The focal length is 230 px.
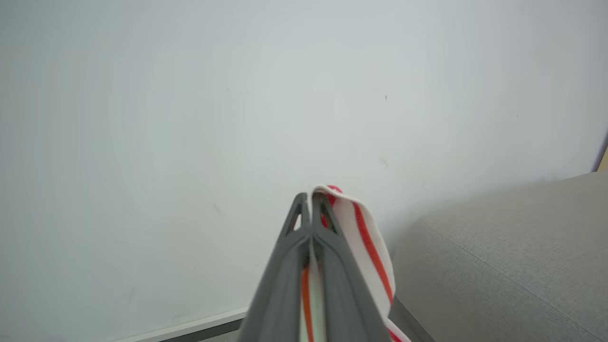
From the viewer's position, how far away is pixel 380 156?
2.024ft

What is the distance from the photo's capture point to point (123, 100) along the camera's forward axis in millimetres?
384

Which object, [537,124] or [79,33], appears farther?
[537,124]

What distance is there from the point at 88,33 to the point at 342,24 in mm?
444

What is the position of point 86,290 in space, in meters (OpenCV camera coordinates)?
(-0.460, 0.233, 0.463)

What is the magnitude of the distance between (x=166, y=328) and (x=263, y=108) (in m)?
0.588

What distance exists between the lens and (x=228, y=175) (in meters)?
0.492

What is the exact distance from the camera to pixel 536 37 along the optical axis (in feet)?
2.192

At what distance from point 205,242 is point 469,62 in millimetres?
823

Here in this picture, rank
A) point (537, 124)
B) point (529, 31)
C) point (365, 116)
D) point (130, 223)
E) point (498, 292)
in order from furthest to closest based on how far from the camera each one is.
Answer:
point (537, 124), point (529, 31), point (365, 116), point (130, 223), point (498, 292)

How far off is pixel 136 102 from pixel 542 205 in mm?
900

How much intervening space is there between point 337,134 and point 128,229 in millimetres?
490

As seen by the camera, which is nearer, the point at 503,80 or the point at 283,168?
the point at 283,168

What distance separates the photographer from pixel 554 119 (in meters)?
0.848

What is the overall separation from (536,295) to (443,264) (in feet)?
0.497

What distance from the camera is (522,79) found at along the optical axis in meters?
0.707

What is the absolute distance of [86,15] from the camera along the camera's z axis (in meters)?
0.329

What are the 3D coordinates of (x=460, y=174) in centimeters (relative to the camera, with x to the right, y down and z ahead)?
(51.8, -2.2, 75.7)

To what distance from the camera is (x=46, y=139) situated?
1.186 feet

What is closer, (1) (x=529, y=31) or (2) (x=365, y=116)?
(2) (x=365, y=116)

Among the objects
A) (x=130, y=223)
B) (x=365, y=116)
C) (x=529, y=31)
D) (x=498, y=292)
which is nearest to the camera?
(x=498, y=292)

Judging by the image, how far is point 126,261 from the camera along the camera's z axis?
0.474 m

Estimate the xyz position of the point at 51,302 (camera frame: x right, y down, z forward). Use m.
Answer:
(-0.527, 0.254, 0.445)
